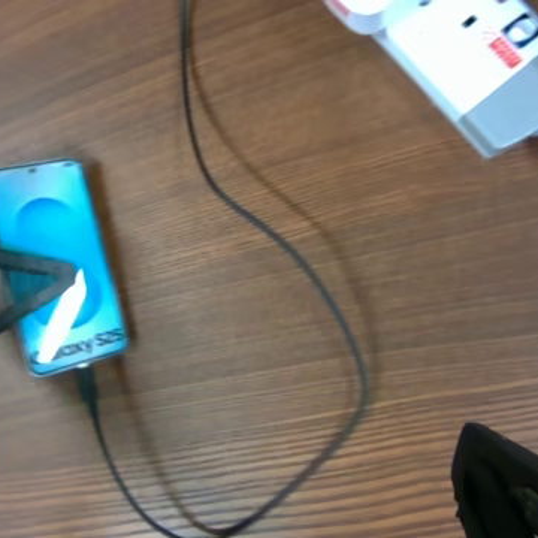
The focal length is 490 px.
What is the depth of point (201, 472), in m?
0.347
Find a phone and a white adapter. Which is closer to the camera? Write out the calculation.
Phone: pixel (38, 196), depth ~ 33.3 cm
White adapter: pixel (486, 59), depth ~ 27.4 cm
Compare the depths: 27.4 < 33.3
Closer: white adapter
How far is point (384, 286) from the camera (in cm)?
31.3
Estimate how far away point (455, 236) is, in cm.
30.2
